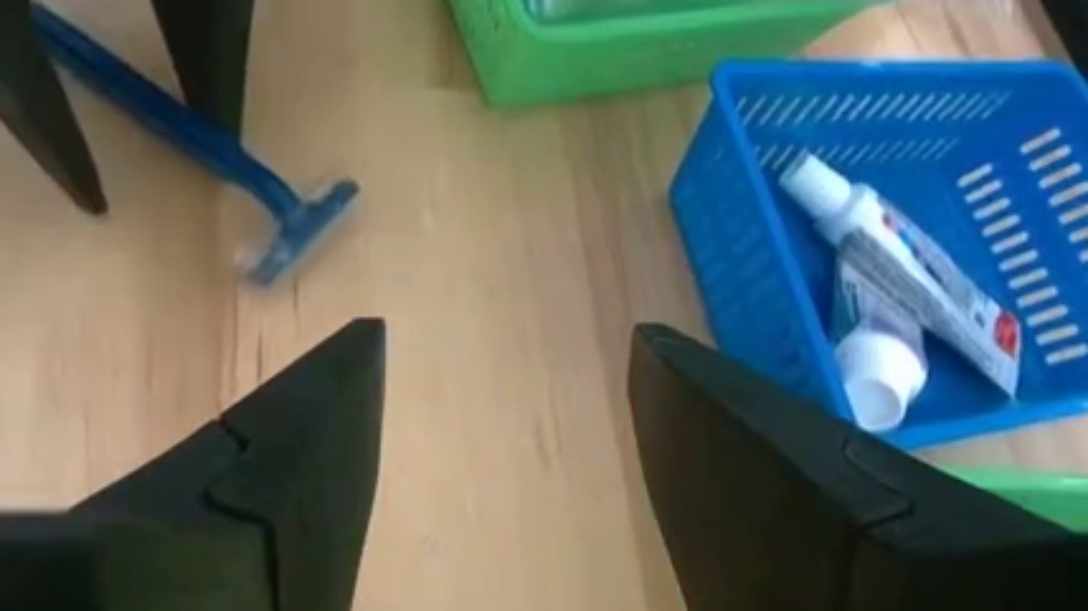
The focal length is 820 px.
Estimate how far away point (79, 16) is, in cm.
25.3
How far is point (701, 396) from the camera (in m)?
0.08
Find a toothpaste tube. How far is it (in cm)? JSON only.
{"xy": [873, 234], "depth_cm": 27.2}
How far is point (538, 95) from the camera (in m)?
0.27
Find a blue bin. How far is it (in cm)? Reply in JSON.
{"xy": [980, 140], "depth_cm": 30.3}
